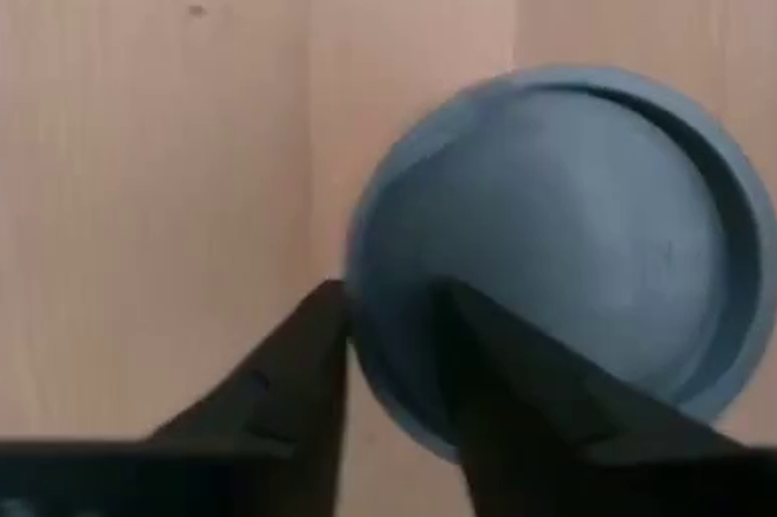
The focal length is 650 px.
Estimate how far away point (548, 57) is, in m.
0.145
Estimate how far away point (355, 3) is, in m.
0.144
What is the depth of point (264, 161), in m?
0.149
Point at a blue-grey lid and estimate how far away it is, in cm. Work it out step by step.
Position in the image: (568, 194)
Endpoints: (349, 284), (775, 221)
Apparent span = √((775 - 349)² + (284 - 221)²) = 431 px
Physical span ≈ 6.2 cm
Distance from the camera = focal length · physical span / apparent span = 650 · 6.2 / 431 = 9.4 cm
